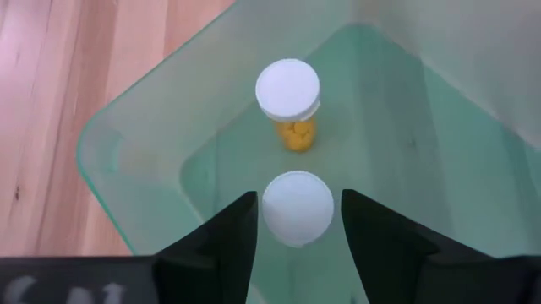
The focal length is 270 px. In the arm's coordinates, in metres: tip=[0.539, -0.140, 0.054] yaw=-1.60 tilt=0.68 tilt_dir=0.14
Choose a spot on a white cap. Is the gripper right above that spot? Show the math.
White cap: pixel (288, 80)
Going straight down, the gripper lands at: (298, 202)
Gap right in the image ~ -0.001 m
Gap up in the image ~ 0.047 m
Image right, in the arm's axes = (cos(yaw), sin(yaw)) = (cos(-1.60), sin(-1.60)) = (-0.029, -1.000)
Image up, in the arm's axes = (-sin(yaw), cos(yaw)) = (1.000, -0.029)
Move = gap right * image right + gap up * image up = -0.001 * (-0.029, -1.000) + 0.047 * (1.000, -0.029) = (0.047, 0.000) m
New position = tip + move = (0.539, -0.140) + (0.047, 0.000) = (0.586, -0.140) m
Distance to move = sqrt(0.047**2 + 0.000**2) = 0.047 m
Lined up (within 0.02 m)? 0.047 >= 0.02, so no
